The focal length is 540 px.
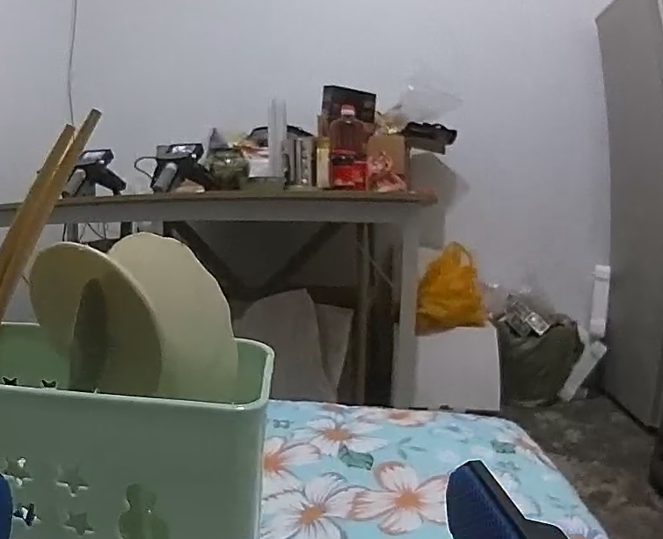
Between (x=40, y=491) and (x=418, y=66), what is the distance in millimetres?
2308

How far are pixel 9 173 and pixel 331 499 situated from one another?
2.29 meters

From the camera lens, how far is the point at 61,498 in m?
0.13

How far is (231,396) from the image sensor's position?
0.16 m

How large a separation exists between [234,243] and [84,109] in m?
1.17

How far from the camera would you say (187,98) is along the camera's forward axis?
234.8 centimetres

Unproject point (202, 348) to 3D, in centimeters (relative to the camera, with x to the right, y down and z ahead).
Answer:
(-3.8, 2.3, 15.5)

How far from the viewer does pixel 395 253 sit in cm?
209.9

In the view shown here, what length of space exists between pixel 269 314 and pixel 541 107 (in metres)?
1.47

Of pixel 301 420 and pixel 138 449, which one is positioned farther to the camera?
pixel 301 420

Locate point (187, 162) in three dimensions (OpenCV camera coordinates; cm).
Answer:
(-33.0, -25.7, 122.5)

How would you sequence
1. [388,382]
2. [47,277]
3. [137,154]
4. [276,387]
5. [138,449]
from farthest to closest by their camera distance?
[137,154] > [388,382] > [276,387] > [47,277] > [138,449]

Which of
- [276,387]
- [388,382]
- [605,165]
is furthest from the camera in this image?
[605,165]

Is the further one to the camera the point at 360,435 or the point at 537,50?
the point at 537,50

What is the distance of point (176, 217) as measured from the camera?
1060 mm

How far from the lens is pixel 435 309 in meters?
1.87

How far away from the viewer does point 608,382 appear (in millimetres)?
2002

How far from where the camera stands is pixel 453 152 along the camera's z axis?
219.2 centimetres

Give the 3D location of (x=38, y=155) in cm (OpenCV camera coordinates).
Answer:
(-134.4, -57.0, 223.1)

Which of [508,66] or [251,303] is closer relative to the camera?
[251,303]

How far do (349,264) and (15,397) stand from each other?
1.85 metres

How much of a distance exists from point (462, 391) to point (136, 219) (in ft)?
3.87

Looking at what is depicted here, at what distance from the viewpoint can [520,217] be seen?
2.17 m
